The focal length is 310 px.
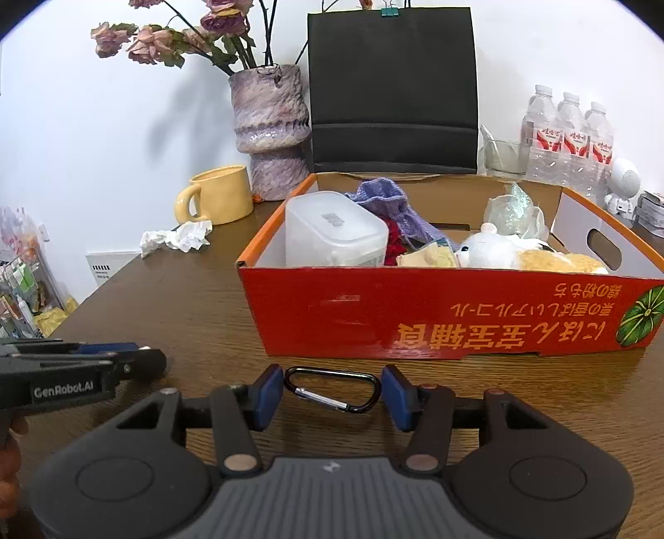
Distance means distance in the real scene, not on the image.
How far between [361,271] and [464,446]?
0.105 meters

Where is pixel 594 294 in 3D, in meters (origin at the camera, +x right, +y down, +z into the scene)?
(0.159, -0.003, 0.138)

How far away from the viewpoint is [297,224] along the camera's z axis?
172 mm

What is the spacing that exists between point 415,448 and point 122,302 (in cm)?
34.1

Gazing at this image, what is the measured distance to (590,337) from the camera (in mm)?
158

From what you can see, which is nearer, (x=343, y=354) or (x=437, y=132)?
(x=343, y=354)

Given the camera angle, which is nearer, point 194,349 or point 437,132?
point 194,349

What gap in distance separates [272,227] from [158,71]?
0.675 m

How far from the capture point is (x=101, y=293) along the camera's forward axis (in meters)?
0.312

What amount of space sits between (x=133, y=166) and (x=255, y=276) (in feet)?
2.567

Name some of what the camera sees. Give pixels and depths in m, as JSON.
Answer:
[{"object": "black carabiner", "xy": [332, 390], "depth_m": 0.177}, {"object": "orange cardboard box", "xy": [415, 315], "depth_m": 0.166}]

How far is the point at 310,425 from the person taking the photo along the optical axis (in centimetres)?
15.9

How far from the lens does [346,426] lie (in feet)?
0.513

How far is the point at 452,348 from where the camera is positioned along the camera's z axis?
17.9 centimetres

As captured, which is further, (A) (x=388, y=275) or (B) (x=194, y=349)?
(B) (x=194, y=349)

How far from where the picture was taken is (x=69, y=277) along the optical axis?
1.033m

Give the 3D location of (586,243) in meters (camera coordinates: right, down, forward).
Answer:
(0.287, -0.063, 0.258)

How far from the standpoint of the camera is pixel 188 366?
204 mm
